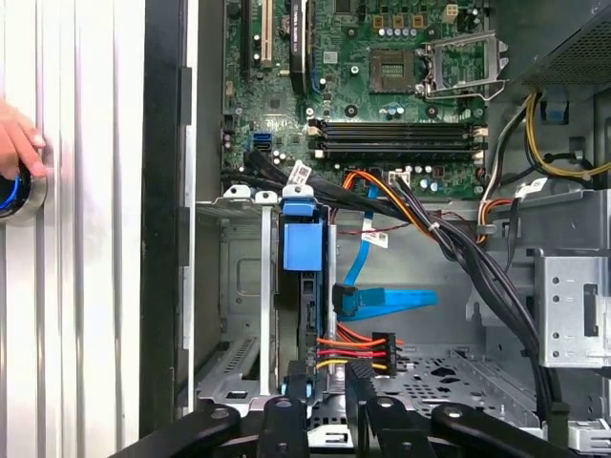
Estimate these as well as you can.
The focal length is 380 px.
Judging from the image, how far is the blue-ringed round button at pixel (20, 195) from the spot at (52, 41)? A rough figure will do.
~16 centimeters
How far back from the lens is the spot at (485, 177)? A rough figure will do.
~35 centimeters
Identify the one closer to the camera: the spot at (584, 103) or the spot at (268, 276).
the spot at (268, 276)
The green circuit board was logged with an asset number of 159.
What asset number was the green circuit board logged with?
The green circuit board was logged with asset number 159.
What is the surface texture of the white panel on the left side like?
It has straight ridges or grooves running along its length.
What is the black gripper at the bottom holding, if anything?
Nothing that can be clearly seen
Depth estimate for the blue-ringed round button at pixel (20, 195), please. A rough figure will do.
~36 centimeters
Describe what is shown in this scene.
An open computer case fills most of the view, with a green circuit board at the top and bundles of black, orange, yellow and blue cables below it. A black gripper reaches in from the bottom edge. On the left, beside a ridged white surface, a person's fingers rest on a round dark object with a blue ring.
